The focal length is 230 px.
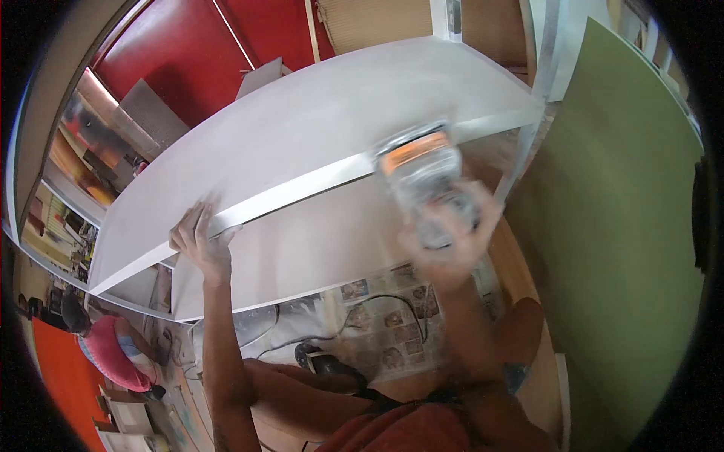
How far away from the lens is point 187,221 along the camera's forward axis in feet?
0.908

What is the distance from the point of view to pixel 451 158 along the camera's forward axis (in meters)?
0.226

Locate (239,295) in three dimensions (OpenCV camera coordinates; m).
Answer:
(-0.485, 0.322, 0.813)

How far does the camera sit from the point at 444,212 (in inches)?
7.75

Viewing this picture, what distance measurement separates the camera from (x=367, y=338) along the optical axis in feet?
2.420

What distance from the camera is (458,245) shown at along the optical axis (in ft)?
0.660

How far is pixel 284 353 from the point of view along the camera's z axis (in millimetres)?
736

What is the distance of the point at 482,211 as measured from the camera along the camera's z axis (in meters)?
0.208

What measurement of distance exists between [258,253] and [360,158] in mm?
735

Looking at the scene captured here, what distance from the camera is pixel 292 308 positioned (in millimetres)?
826

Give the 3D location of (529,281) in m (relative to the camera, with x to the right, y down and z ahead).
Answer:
(0.643, 0.246, 0.667)

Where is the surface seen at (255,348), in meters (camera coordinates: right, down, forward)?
(-0.429, 0.551, 0.777)

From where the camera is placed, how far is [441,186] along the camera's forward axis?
9.09 inches

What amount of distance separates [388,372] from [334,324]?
0.268 metres
